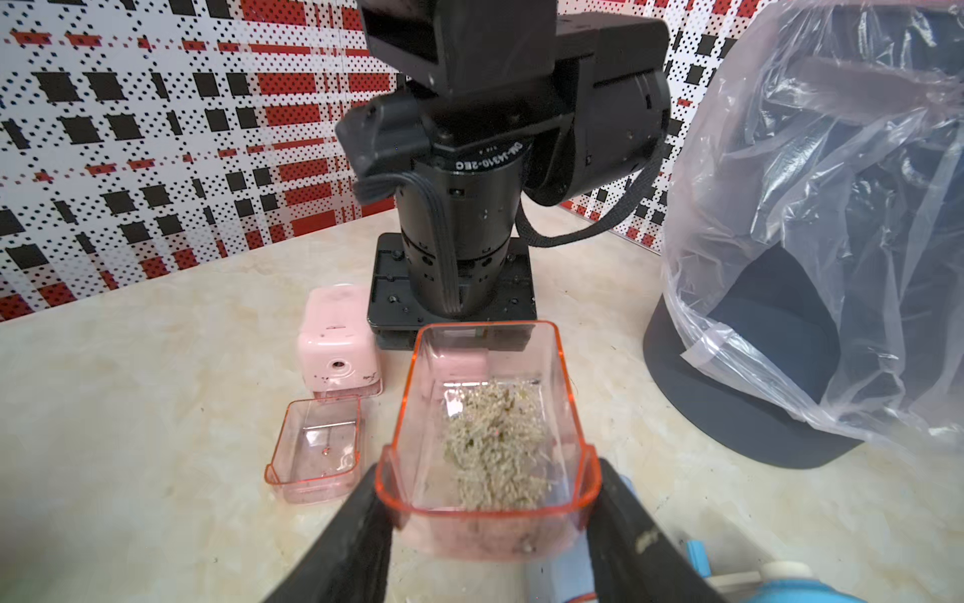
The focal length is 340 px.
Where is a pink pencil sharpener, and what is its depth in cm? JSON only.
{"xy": [336, 337], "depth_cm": 24.2}
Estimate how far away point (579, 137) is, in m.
0.14
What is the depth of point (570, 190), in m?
0.16
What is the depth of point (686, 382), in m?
0.32
